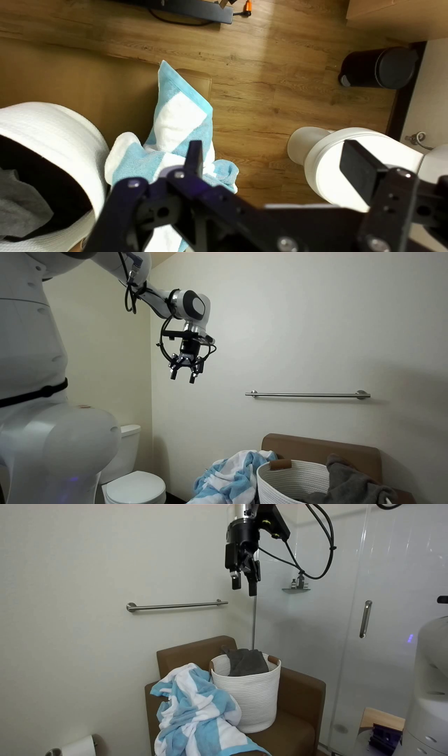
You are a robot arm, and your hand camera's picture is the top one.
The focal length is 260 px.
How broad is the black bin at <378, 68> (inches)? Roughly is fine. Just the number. 7
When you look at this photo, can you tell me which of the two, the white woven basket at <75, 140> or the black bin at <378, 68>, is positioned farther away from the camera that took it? black bin
